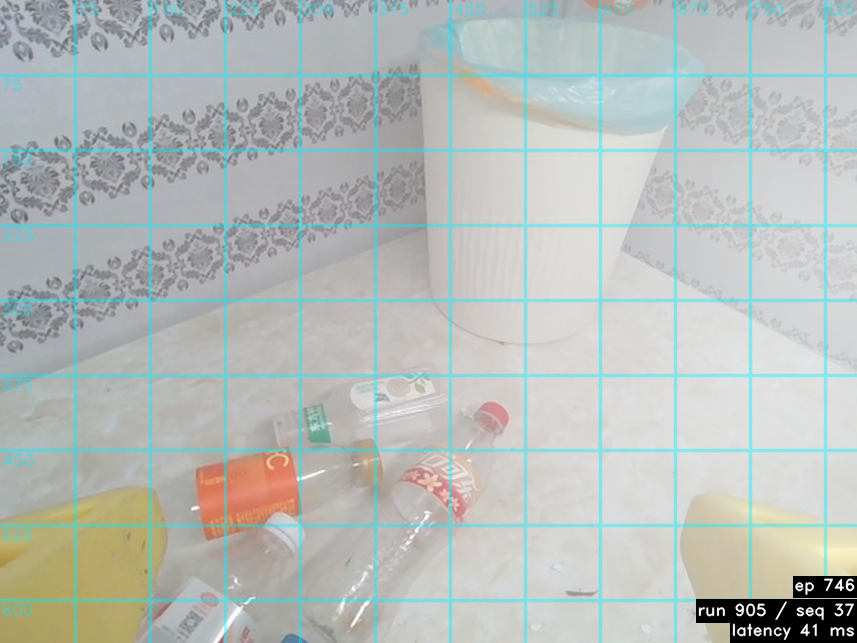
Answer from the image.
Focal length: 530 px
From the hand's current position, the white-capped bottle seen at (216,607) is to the left.
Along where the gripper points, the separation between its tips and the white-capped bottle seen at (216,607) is 15 cm.
